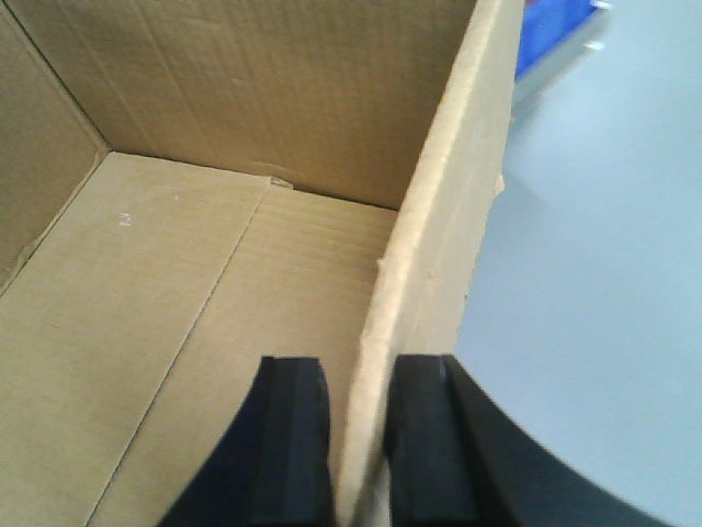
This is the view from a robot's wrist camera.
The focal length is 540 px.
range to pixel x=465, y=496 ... 7.5 cm.
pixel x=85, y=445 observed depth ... 29.0 cm.
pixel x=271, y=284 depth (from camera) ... 32.9 cm.
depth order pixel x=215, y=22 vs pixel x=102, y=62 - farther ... Pixel x=102, y=62.
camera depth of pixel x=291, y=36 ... 25.7 cm.
